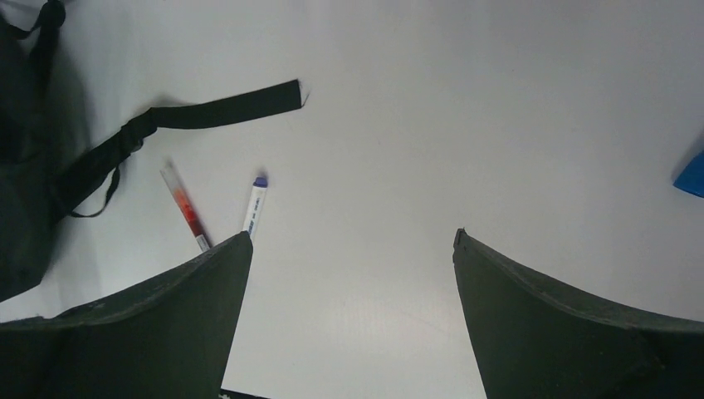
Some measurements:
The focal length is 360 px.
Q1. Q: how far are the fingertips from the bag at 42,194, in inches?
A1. 17.5 inches

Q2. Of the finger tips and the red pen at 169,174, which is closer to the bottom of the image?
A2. the finger tips

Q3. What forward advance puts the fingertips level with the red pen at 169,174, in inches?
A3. 7.0 inches

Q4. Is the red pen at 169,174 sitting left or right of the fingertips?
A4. left

